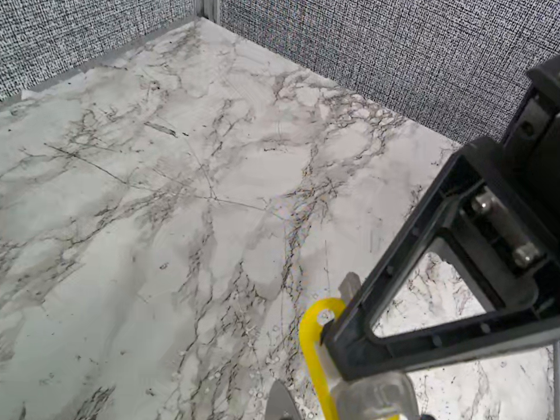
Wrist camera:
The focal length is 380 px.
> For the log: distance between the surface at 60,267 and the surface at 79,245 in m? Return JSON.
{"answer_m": 0.026}
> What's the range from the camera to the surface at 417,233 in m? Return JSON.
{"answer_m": 0.124}
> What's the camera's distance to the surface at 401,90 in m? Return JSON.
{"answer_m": 0.716}
